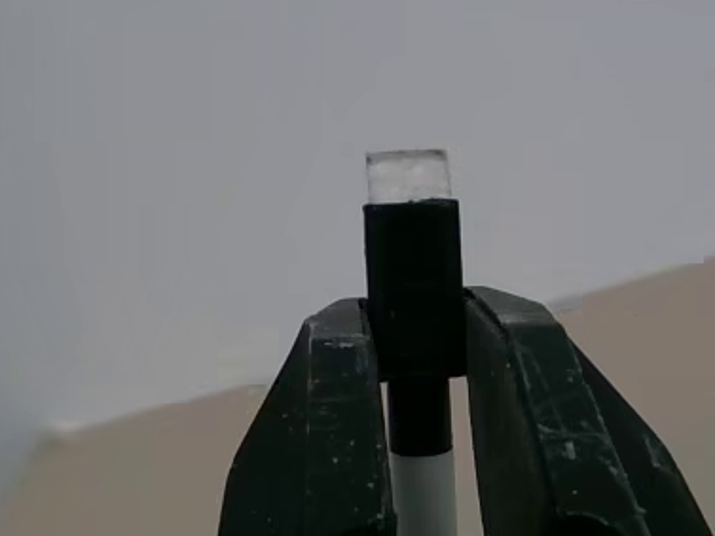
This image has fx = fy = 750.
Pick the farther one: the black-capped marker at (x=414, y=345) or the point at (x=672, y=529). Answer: The black-capped marker at (x=414, y=345)
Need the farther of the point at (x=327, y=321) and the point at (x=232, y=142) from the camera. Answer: The point at (x=232, y=142)
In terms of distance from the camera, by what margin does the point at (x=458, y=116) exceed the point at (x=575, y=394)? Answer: 468 millimeters
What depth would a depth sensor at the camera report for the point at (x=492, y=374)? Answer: 85 millimeters
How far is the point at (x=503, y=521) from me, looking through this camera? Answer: 76 millimeters
